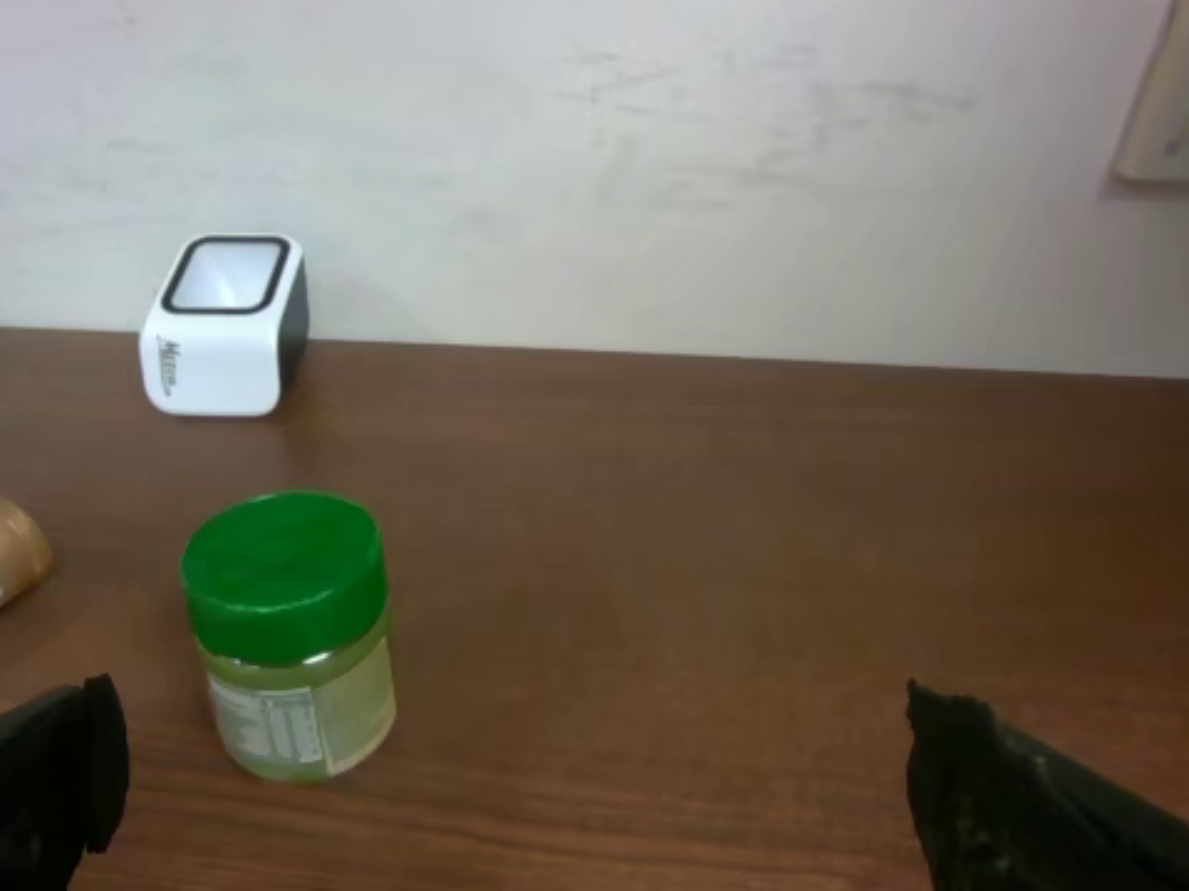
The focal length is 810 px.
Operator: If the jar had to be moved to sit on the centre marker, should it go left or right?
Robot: Right
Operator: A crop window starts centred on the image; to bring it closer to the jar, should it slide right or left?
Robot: Left
